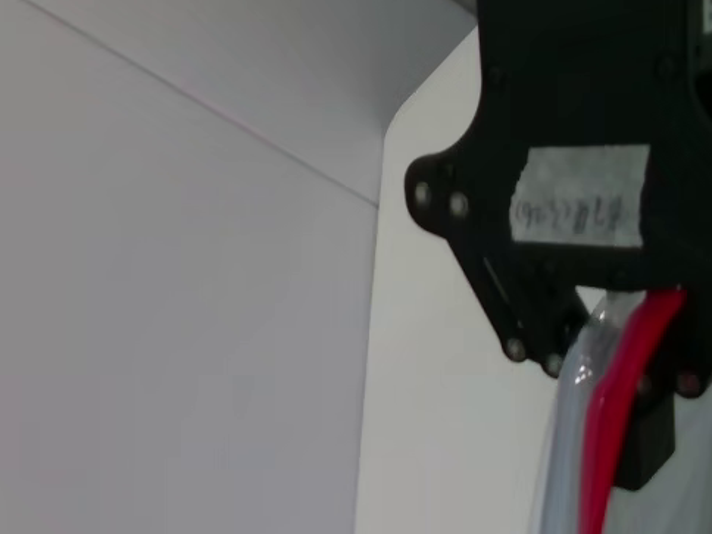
distance camera the spot at (172, 37)
Reply in plain English.
About 577mm.

distance camera the spot at (262, 511)
Reply in plain English.
459mm or so.

Please report the distance between the lens and the spot at (692, 99). Reply in plain English.
Estimated at 117mm.

What's the range from the camera to the spot at (318, 456)? Reply in plain English.
The spot at (318, 456) sits about 492mm away.

Quick one: depth of the spot at (296, 365)? Reply in plain English.
Roughly 514mm.

Compared with the spot at (608, 139), is the spot at (368, 34) farther from the camera?
yes

